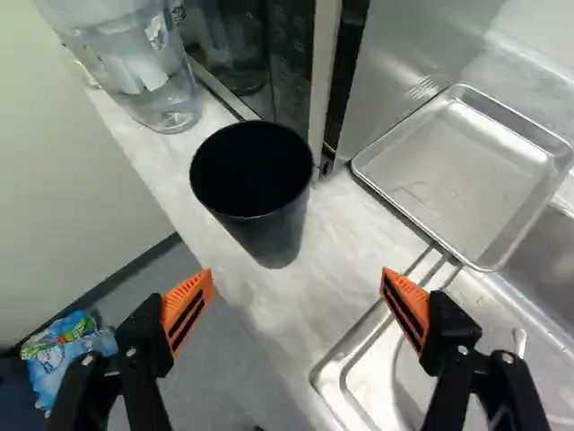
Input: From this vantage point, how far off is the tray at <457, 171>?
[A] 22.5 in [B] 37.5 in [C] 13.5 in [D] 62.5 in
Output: [C] 13.5 in
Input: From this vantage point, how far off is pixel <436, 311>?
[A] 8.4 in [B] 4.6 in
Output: [B] 4.6 in
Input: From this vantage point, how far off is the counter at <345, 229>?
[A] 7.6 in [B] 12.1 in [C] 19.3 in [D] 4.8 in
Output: [B] 12.1 in
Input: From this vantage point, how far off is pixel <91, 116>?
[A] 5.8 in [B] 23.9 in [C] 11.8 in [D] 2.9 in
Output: [B] 23.9 in
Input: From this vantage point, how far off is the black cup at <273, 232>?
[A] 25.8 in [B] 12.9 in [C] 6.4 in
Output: [C] 6.4 in
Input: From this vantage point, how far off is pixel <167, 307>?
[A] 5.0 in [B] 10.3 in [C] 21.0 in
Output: [A] 5.0 in
